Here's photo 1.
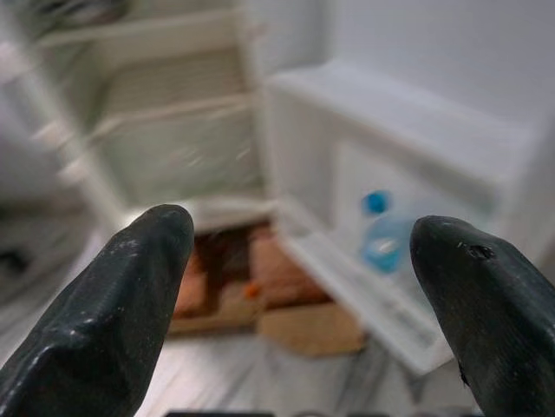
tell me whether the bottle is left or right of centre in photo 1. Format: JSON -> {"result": "right"}
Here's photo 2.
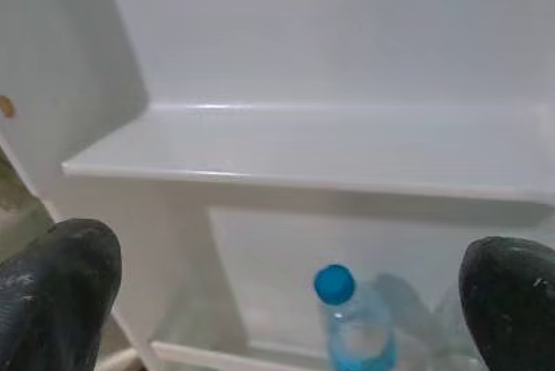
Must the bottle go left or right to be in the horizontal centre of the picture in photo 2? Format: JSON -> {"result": "left"}
